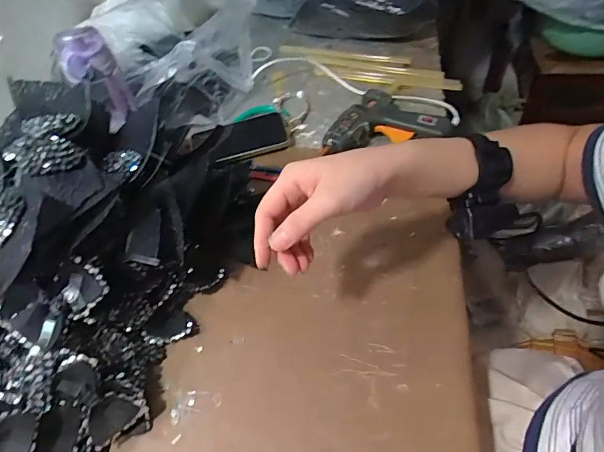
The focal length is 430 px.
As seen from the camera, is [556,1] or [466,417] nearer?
[466,417]

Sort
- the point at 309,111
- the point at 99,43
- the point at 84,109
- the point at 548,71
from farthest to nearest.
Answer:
the point at 548,71 → the point at 309,111 → the point at 99,43 → the point at 84,109

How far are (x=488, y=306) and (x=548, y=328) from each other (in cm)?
15.2

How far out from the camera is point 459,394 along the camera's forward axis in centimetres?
43.3

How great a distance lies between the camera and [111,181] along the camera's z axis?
0.426 m

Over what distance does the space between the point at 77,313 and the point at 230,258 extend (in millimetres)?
184

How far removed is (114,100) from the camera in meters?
0.673

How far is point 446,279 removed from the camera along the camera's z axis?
0.523 metres

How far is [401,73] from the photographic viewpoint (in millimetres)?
796

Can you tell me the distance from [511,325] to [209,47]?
1039 mm

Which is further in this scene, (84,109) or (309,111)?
(309,111)

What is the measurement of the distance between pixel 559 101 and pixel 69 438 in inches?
54.53

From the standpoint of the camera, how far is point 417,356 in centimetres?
46.4

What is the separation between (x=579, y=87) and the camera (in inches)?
46.01

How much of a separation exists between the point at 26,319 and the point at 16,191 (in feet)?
0.410

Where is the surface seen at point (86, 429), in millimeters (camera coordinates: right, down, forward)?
(-209, 198, 412)

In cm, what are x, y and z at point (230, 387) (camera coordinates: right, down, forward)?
(-7.8, 17.4, 45.8)

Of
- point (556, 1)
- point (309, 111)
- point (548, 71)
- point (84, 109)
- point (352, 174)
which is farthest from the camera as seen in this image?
point (548, 71)

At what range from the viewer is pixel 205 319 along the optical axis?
20.42 inches

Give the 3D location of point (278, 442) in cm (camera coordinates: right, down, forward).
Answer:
(-2.4, 21.5, 42.2)

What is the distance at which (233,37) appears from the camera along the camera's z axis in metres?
0.769

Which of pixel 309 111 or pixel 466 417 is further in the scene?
pixel 309 111

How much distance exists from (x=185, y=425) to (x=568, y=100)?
1.312 metres
